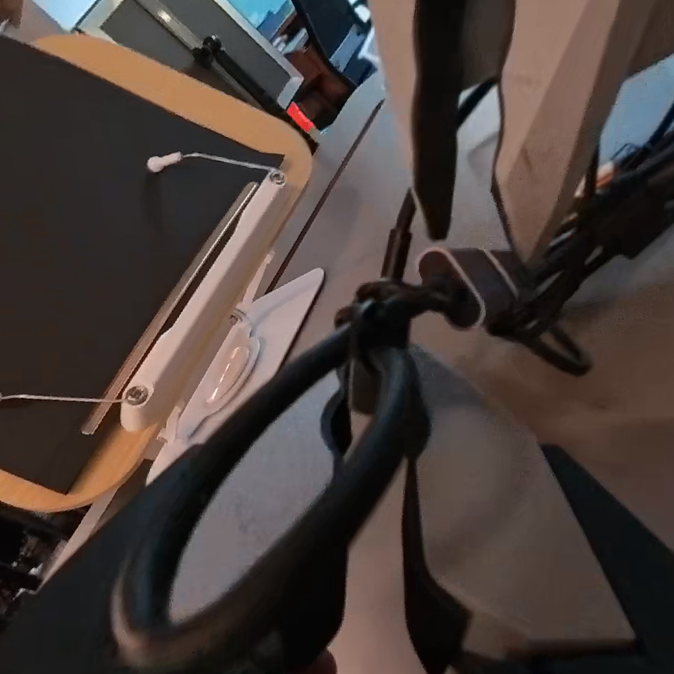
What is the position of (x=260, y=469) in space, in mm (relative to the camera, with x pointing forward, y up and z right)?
(89, -23, -13)

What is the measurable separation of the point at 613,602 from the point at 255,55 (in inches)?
43.66

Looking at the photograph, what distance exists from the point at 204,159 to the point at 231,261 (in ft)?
0.35

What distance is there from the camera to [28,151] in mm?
400

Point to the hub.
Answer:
(456, 286)

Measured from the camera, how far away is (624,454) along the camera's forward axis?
0.16 meters

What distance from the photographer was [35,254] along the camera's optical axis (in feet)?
1.18

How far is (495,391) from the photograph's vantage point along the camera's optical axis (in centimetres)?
22.6

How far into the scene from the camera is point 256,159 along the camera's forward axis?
430 millimetres

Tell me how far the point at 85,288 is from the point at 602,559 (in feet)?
1.15

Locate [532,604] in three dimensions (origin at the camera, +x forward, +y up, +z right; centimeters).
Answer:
(6.3, -3.5, 2.5)

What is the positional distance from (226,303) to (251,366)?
0.358ft

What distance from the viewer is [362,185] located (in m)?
0.56

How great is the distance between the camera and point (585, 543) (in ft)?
0.23

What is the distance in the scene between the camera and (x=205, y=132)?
43.6 centimetres
